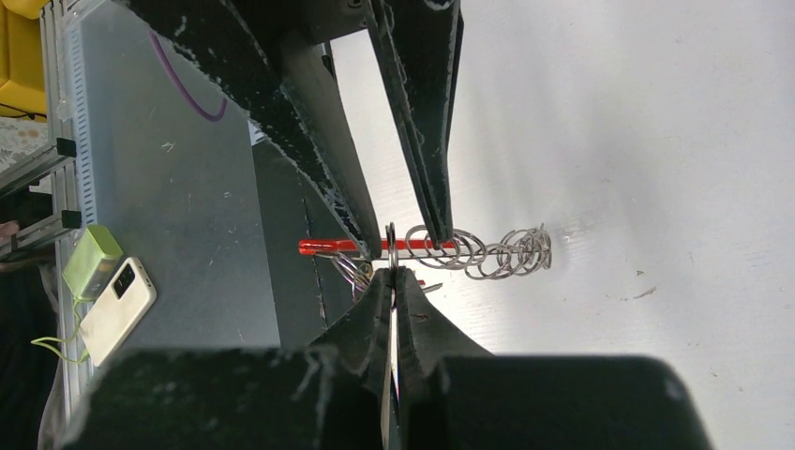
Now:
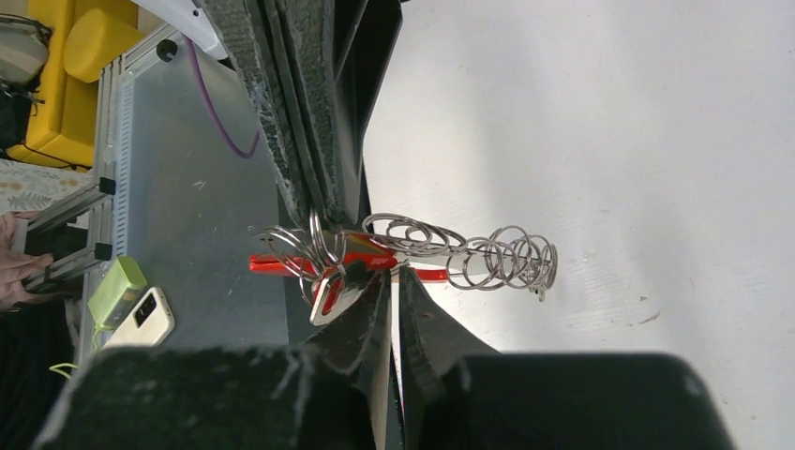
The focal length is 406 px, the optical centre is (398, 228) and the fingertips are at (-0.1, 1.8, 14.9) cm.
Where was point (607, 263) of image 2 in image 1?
[605, 236]
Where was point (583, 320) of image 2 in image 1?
[578, 294]
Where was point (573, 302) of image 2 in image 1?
[568, 276]
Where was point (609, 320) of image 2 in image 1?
[604, 294]
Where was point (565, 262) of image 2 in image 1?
[561, 234]
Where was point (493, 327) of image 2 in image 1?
[485, 301]
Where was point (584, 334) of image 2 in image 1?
[578, 309]
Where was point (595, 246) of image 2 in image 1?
[593, 217]
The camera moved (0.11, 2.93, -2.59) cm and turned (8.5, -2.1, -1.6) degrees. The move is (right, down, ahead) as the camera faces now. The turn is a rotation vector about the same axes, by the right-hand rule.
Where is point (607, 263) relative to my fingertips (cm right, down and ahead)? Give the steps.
Match in image 1: (605, 236)
Lens distortion: small
With the camera's turn undone = (605, 236) rotated by (-8.5, 2.1, 1.6) degrees = (626, 304)
Shift in y = 304 - 263 = 41 px
Pixels from centre = 304 - 228 = 76 px
Depth = (focal length * move down - pixels from centre * move ahead) / shift = (406 * 2.93 - 76 * (-2.59)) / 41 = (1189.58 - (-196.84)) / 41 = 1386.42 / 41 = 33.8 cm
Right of the camera ~ 17.6 cm
Down from the camera ~ 3.0 cm
Offset = (right, down, depth) - fingertips = (17.6, 3.0, 33.8) - (-0.1, 1.8, 14.9) = (17.7, 1.2, 18.9) cm
Between the fingers? no
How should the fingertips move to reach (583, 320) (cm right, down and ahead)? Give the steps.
Match in image 1: (578, 294)
Lens distortion: small
With the camera's turn undone = (578, 294) rotated by (-8.5, 2.1, 1.6) degrees = (600, 365)
Shift in y = 365 - 320 = 45 px
Pixels from centre = 365 - 228 = 137 px
Depth = (focal length * move down - pixels from centre * move ahead) / shift = (406 * 2.93 - 137 * (-2.59)) / 45 = (1189.58 - (-354.83)) / 45 = 1544.41 / 45 = 34.3 cm
Right of the camera = (x - centre x) * depth / focal length = (583 - 398) * 34.3 / 406 = 15.6 cm
Down from the camera = (y - centre y) * depth / focal length = (320 - 228) * 34.3 / 406 = 7.8 cm
Offset = (right, down, depth) - fingertips = (15.6, 7.8, 34.3) - (-0.1, 1.8, 14.9) = (15.7, 6.0, 19.4) cm
Between the fingers? no
